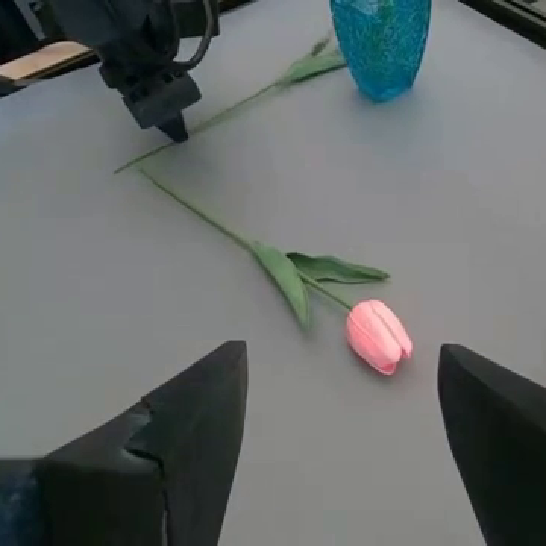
the pink tulip - width (centimeters):
4.4
the pink tulip vs the vase seen at (381,25) closest:
pink tulip
camera range to the green leaf seen at (323,267) (centimeters):
36.3
